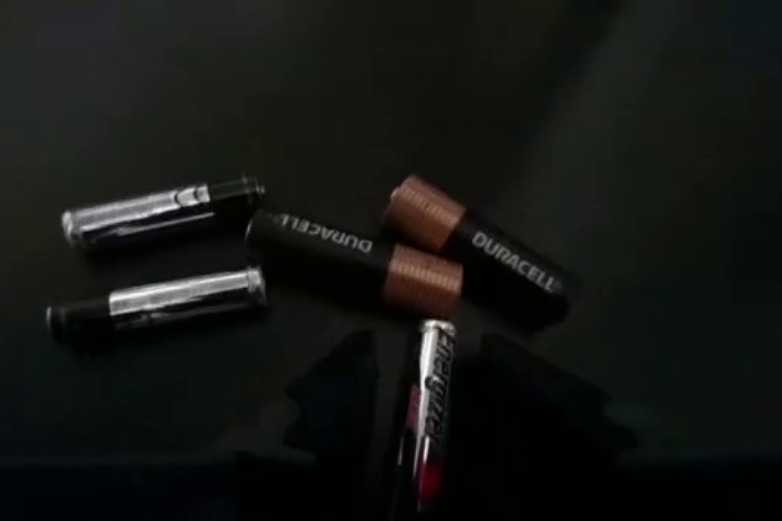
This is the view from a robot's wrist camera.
1. If the frame were rotated by two half-turns, where would the silver battery at (160, 303) sit relative to the Duracell battery at (359, 267), right or left?
left
2. If the two objects switched spots, which would shift left in the camera's view, the silver battery at (160, 303) or the Duracell battery at (359, 267)?
the Duracell battery
